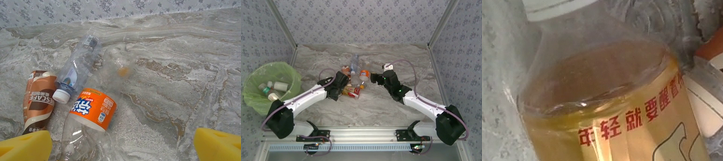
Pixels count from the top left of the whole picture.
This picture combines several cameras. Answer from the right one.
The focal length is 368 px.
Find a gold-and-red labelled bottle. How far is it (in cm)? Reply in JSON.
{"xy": [627, 156], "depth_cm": 12.4}
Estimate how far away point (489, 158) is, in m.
0.169
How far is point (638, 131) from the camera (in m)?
0.123
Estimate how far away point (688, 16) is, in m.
0.201
